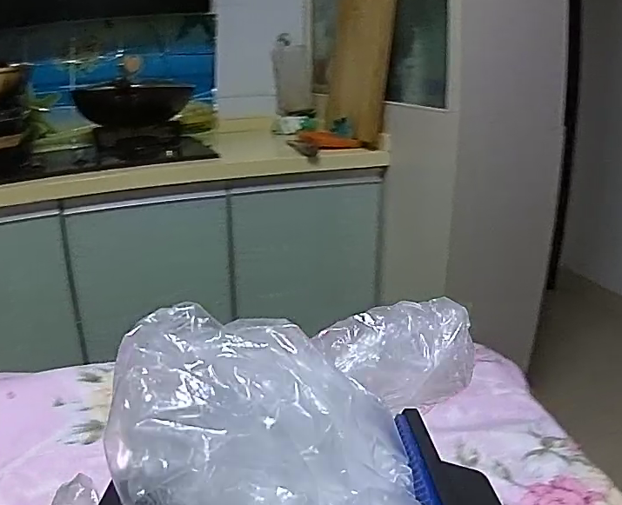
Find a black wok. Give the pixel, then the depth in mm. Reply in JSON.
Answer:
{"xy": [135, 101], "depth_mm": 1164}

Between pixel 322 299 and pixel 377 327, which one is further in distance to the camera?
pixel 322 299

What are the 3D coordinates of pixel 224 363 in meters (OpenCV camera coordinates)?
(-0.016, 0.021, 0.098)

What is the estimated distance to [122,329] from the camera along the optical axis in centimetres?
115.5

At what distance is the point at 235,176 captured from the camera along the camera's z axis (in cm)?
115.4

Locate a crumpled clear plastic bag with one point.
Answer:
(287, 501)

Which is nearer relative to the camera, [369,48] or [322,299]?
[369,48]

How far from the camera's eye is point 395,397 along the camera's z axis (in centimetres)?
11.4

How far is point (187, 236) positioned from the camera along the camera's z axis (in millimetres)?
1150

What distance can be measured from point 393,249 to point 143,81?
76.0 cm

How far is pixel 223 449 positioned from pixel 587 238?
8.551ft

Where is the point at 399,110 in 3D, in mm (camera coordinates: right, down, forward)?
(203, -326, 1190)

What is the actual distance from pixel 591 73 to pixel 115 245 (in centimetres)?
215.4

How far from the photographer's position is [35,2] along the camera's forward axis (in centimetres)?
122.0

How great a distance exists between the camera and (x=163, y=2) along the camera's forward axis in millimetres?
1363

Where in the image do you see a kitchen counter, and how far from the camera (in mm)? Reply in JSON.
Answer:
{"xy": [142, 178], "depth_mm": 1082}

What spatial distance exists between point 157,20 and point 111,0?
0.612 feet

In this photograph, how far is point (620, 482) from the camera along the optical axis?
1.193 m

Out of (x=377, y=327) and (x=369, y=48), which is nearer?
(x=377, y=327)

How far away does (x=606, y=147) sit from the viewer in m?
2.137
